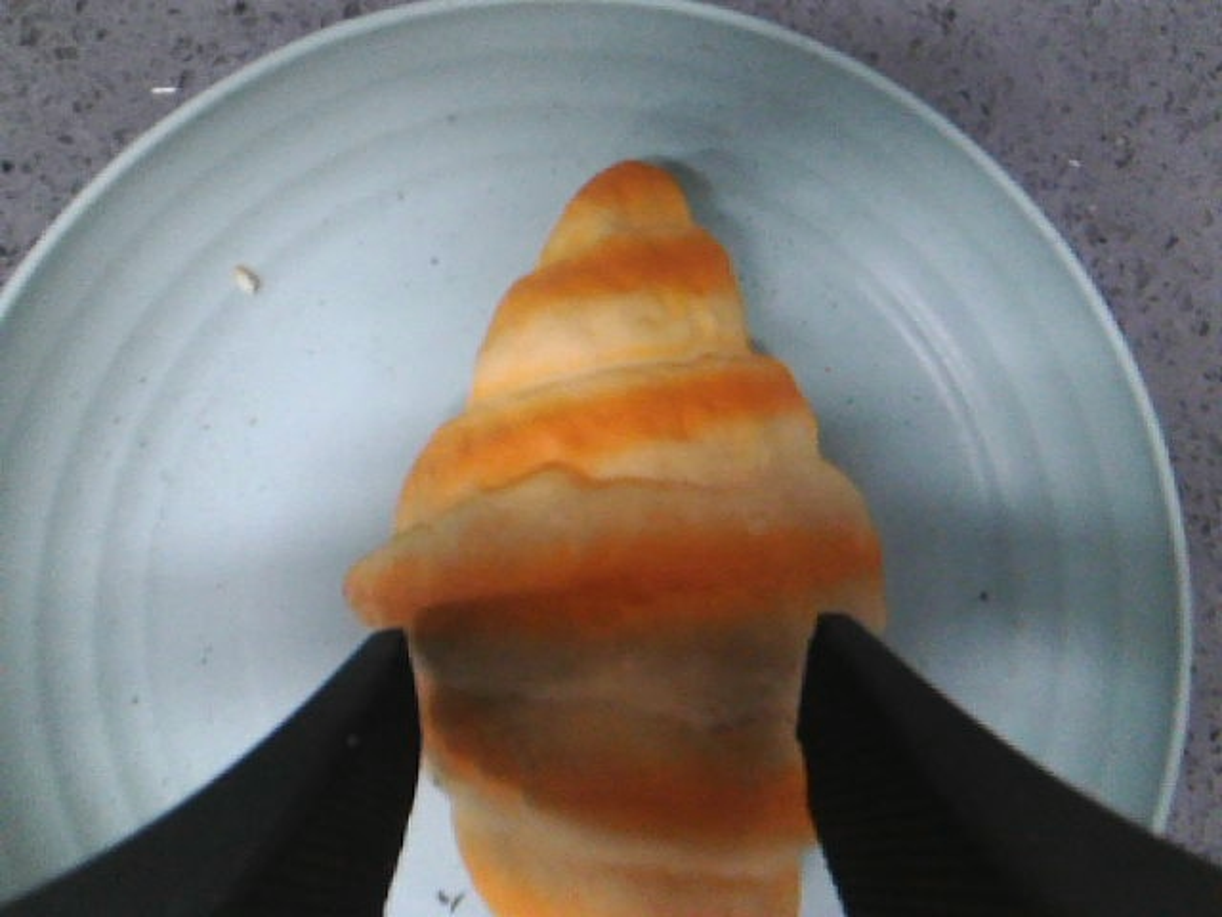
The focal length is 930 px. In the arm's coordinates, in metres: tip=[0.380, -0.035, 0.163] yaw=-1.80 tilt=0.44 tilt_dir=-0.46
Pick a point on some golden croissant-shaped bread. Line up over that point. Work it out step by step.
Golden croissant-shaped bread: pixel (625, 539)
Where the gripper would land: (618, 683)
Gap right in the picture ≈ 0.002 m
Gap up in the picture ≈ 0.019 m
Picture right, in the arm's axes = (cos(yaw), sin(yaw)) = (cos(-1.80), sin(-1.80)) = (-0.227, -0.974)
Picture up, in the arm's axes = (-sin(yaw), cos(yaw)) = (0.974, -0.227)
Move = gap right · picture right + gap up · picture up = 0.002 · (-0.227, -0.974) + 0.019 · (0.974, -0.227) = (0.018, -0.006) m
New position = tip + move = (0.380, -0.035) + (0.018, -0.006) = (0.398, -0.041) m
Length of the move = √(0.018² + (-0.006)²) = 0.019 m
Lined up before moving (within 0.02 m)? 0.019 < 0.02, so yes
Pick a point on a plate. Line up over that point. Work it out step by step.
Plate: pixel (210, 438)
Where the gripper would land: (618, 683)
Gap right in the picture ≈ -0.064 m
Gap up in the picture ≈ 0.036 m
Picture right, in the arm's axes = (cos(yaw), sin(yaw)) = (cos(-1.80), sin(-1.80)) = (-0.227, -0.974)
Picture up, in the arm's axes = (-sin(yaw), cos(yaw)) = (0.974, -0.227)
Move = gap right · picture right + gap up · picture up = -0.064 · (-0.227, -0.974) + 0.036 · (0.974, -0.227) = (0.050, 0.054) m
New position = tip + move = (0.380, -0.035) + (0.050, 0.054) = (0.430, 0.019) m
Length of the move = √(0.050² + 0.054²) = 0.074 m
Lined up before moving (within 0.02 m)? 0.074 ≥ 0.02, so no
